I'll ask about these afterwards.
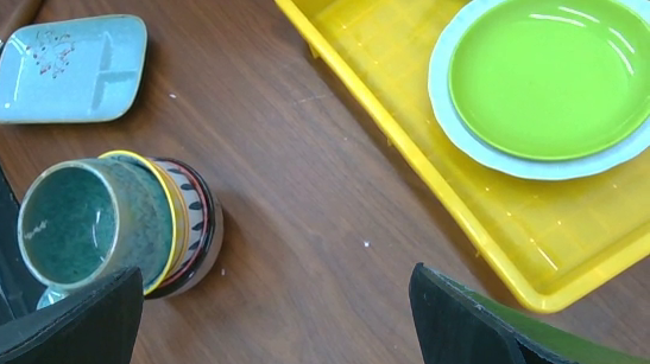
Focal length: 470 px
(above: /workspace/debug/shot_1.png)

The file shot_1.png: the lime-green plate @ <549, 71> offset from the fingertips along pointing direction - 9.9 inches
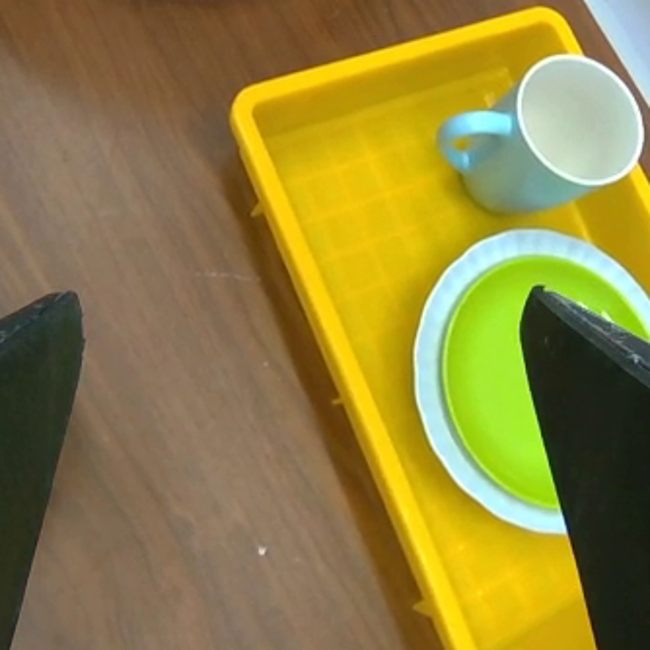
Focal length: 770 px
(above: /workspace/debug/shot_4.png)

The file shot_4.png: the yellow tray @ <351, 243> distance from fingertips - 13.7 inches
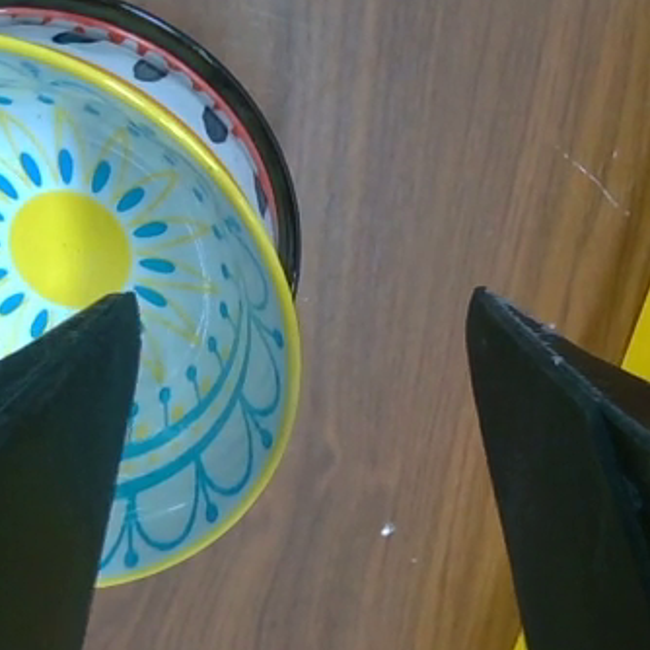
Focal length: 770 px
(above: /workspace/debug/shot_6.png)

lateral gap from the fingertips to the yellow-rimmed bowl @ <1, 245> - left: 2.9 inches
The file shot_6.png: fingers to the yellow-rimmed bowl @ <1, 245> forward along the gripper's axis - 1.3 inches
